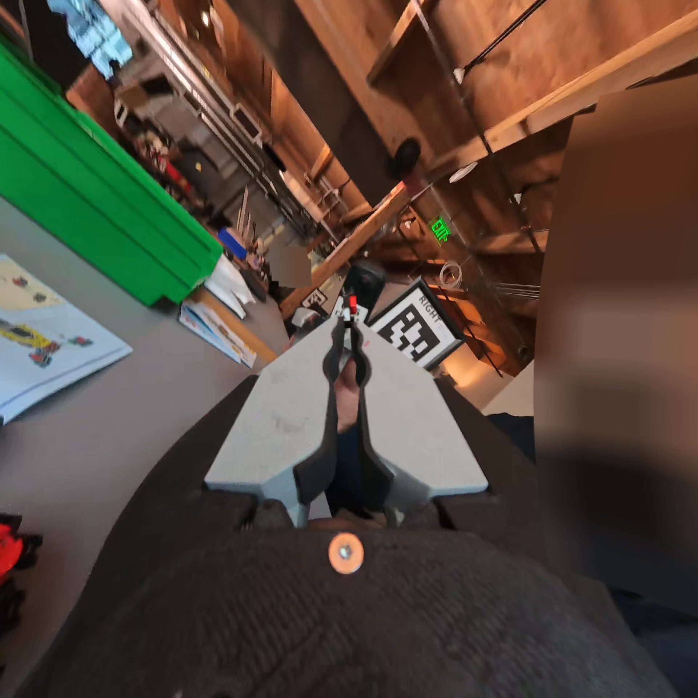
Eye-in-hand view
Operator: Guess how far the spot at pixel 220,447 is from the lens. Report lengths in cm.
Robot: roughly 7.2cm
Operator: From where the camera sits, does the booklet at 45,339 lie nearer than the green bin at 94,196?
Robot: yes
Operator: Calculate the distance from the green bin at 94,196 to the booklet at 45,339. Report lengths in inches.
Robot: roughly 7.8in
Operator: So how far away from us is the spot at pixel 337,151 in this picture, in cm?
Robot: roughly 366.2cm
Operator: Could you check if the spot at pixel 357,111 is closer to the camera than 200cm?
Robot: no
